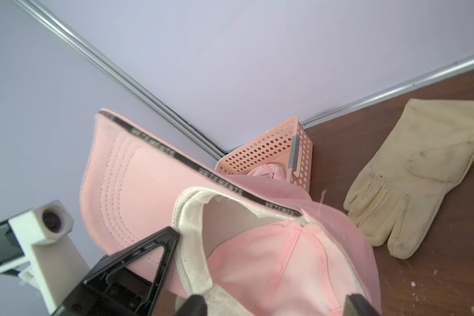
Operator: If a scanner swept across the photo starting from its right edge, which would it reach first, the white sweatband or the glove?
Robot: the glove
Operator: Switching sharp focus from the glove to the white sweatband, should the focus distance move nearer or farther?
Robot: nearer
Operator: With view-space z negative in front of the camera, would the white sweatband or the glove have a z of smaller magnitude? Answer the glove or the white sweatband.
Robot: the white sweatband
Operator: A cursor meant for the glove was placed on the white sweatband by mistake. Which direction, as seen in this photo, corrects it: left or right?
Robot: right
